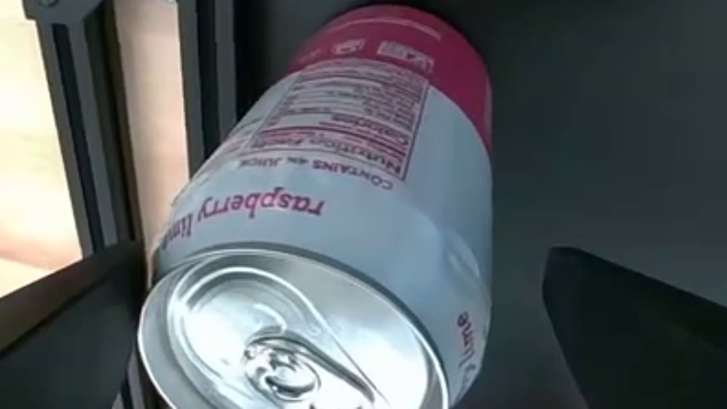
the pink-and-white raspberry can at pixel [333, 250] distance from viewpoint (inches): 3
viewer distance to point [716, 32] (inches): 7
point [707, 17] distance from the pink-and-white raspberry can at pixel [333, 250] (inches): 6
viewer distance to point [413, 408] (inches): 4
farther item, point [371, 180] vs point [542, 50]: point [542, 50]
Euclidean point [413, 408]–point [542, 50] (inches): 5
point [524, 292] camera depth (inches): 10
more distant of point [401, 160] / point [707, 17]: point [707, 17]
